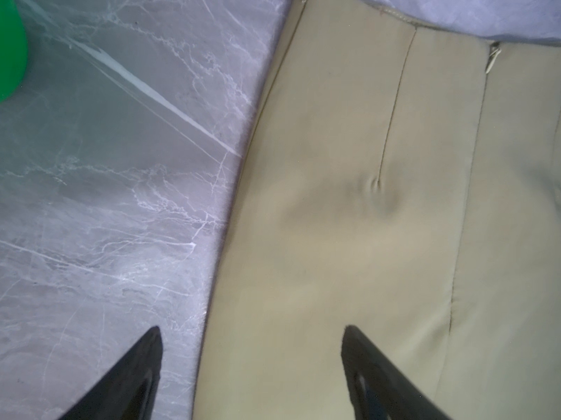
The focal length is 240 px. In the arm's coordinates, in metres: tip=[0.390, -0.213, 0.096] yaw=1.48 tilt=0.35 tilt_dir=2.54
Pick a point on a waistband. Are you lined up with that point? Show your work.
Waistband: pixel (453, 38)
Where the gripper would land: (232, 261)
Gap right in the image ~ 0.164 m
Gap up in the image ~ 0.150 m
Image right, in the arm's axes = (cos(yaw), sin(yaw)) = (cos(1.48), sin(1.48)) = (0.091, 0.996)
Image up, in the arm's axes = (-sin(yaw), cos(yaw)) = (-0.996, 0.091)
Move = gap right * image right + gap up * image up = 0.164 * (0.091, 0.996) + 0.150 * (-0.996, 0.091) = (-0.134, 0.177) m
Target = tip + move = (0.390, -0.213) + (-0.134, 0.177) = (0.256, -0.036) m
Distance to move = sqrt((-0.134)**2 + 0.177**2) = 0.222 m
Lined up (within 0.02 m)? 0.222 >= 0.02, so no
